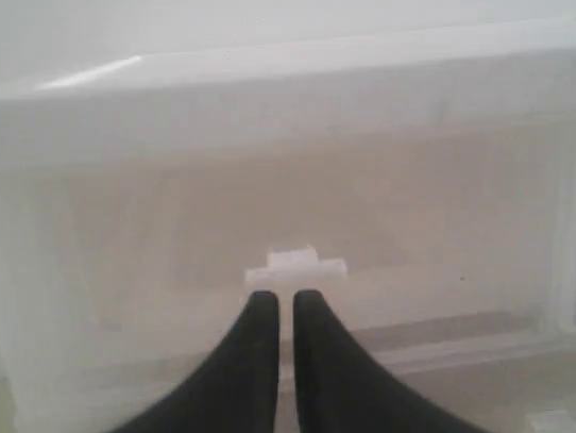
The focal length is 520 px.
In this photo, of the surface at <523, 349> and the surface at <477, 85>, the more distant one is the surface at <523, 349>.
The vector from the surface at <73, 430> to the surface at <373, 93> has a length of 15 cm.
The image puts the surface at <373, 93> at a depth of 14 cm.
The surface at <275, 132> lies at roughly 14 cm from the camera.
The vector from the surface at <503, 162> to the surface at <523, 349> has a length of 7 cm.
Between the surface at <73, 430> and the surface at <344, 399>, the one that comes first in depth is the surface at <344, 399>.
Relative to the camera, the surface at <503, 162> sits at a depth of 16 cm.
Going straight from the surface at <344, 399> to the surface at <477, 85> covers 10 cm.
